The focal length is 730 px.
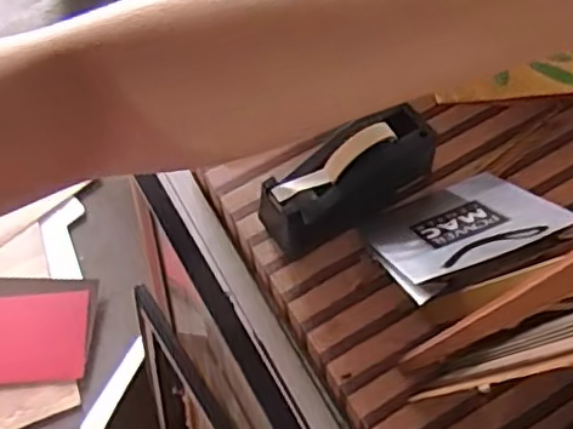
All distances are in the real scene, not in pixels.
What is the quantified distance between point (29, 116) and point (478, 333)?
55.9cm

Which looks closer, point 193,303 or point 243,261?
point 243,261

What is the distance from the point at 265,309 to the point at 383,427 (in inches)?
9.04

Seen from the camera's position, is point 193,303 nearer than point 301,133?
No

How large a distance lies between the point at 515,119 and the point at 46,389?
1132 mm

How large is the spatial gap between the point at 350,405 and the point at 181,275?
900 mm

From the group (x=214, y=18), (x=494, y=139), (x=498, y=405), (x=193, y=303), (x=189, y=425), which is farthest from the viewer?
(x=193, y=303)

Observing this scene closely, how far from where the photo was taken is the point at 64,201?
1.75 metres

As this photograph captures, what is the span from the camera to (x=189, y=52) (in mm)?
290

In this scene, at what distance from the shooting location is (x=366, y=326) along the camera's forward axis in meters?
0.79

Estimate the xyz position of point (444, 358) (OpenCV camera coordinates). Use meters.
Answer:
(0.162, 0.147, 0.737)

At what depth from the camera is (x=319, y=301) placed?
81.2cm

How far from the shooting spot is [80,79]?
291 millimetres

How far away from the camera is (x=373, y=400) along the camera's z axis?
760mm

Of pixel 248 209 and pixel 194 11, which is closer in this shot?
pixel 194 11

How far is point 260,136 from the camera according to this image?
0.31m

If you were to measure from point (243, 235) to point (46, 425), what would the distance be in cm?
87.1

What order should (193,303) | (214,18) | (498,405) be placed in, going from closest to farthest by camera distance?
(214,18)
(498,405)
(193,303)

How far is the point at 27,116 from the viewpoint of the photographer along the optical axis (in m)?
0.29

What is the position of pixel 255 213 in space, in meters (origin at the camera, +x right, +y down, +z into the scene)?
(-0.037, -0.001, 0.875)

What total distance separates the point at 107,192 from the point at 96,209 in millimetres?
49

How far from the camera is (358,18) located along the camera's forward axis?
262 mm

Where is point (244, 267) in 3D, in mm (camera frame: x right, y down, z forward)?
(-54, 68, 931)
